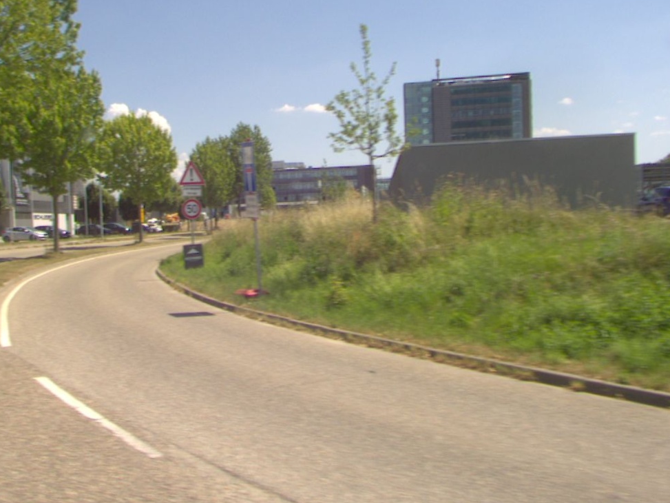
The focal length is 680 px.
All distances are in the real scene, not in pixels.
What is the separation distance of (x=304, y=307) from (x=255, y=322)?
87 centimetres

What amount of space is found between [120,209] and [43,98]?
1745 inches

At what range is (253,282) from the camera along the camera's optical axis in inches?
585

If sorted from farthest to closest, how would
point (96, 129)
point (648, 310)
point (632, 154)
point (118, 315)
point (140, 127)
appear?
point (140, 127) > point (96, 129) > point (632, 154) > point (118, 315) > point (648, 310)

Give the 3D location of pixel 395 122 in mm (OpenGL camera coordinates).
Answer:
(1155, 2437, -13546)

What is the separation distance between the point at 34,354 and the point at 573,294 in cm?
678

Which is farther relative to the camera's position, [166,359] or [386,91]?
[386,91]

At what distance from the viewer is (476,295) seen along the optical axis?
31.6ft

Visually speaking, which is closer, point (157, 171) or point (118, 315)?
point (118, 315)

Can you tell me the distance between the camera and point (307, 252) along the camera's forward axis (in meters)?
15.2

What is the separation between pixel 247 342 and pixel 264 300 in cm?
319

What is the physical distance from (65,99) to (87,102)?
1.03m

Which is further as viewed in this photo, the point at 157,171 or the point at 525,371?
the point at 157,171

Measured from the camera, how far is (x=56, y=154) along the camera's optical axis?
28174mm

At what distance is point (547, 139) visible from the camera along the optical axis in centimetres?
1753

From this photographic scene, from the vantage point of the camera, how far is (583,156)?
57.4 ft

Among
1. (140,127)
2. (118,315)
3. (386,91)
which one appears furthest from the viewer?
(140,127)

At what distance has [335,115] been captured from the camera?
13.2 metres

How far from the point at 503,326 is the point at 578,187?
1000cm

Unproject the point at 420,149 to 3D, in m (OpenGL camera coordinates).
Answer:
(2.13, 2.52, -17.77)

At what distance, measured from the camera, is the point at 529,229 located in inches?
495

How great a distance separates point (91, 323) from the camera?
35.6 ft

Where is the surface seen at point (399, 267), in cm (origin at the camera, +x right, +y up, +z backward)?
(108, -27, -1215)
